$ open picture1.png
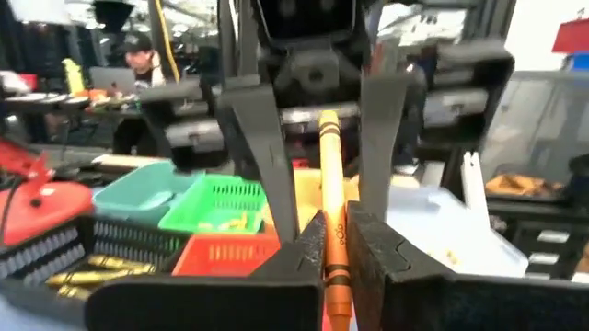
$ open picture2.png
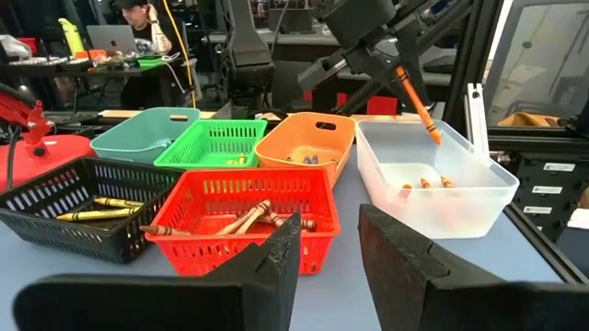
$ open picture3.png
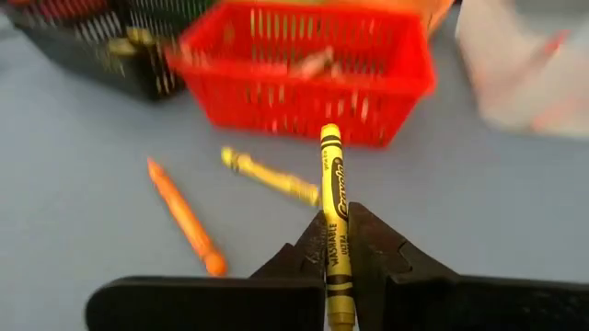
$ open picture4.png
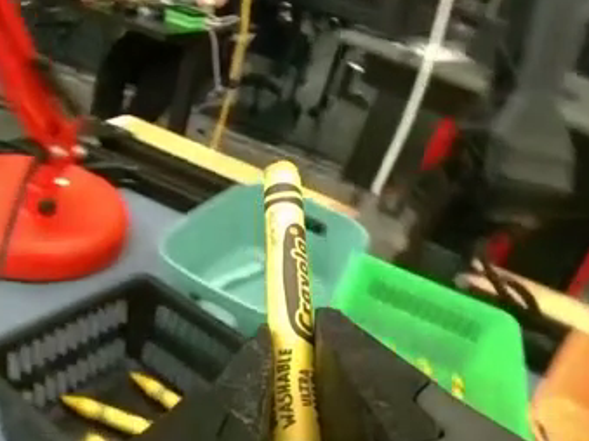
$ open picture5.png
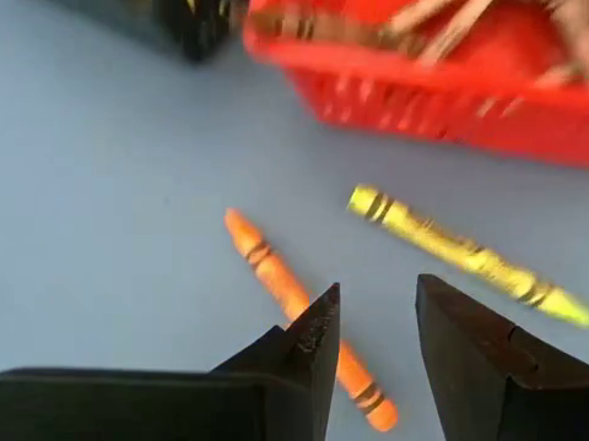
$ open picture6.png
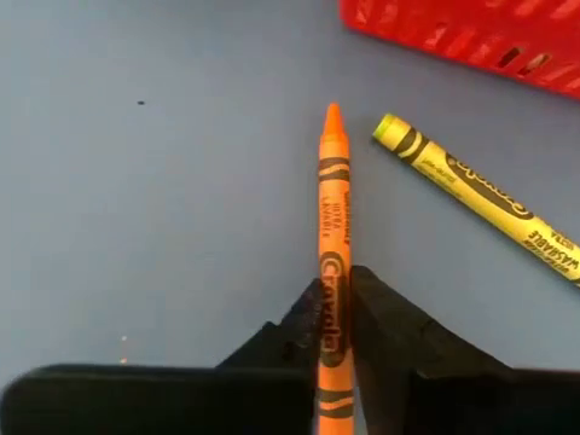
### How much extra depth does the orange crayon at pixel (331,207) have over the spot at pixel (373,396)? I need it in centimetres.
About 2.5 cm further away.

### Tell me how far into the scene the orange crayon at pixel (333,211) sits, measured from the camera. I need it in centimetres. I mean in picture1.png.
Its depth is about 10.1 cm.

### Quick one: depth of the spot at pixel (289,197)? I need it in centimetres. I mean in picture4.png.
11.7 cm from the camera.

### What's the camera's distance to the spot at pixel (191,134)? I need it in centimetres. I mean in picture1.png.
It's 17.0 cm away.

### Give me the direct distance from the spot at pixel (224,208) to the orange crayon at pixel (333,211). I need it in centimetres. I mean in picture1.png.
Around 39.4 cm.

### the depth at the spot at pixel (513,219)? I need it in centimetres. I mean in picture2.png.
33.5 cm from the camera.

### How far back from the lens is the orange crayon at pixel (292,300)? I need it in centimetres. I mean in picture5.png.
Depth: 14.2 cm.

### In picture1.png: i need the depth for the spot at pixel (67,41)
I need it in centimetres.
273.2 cm, roughly.

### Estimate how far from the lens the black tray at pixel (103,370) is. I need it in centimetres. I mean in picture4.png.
I'd say 29.1 cm.

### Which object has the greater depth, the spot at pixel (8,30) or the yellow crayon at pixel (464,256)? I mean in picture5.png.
The spot at pixel (8,30), it's more distant.

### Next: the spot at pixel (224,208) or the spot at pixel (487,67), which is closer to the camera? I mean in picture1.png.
The closer one is the spot at pixel (487,67).

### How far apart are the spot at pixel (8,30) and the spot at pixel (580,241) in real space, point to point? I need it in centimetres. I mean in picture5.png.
Close to 25.9 cm.

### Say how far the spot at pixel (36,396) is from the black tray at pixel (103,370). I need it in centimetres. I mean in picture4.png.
Around 4.3 cm, point to point.

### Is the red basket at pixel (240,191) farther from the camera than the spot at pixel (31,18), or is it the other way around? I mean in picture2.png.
The spot at pixel (31,18) is further.

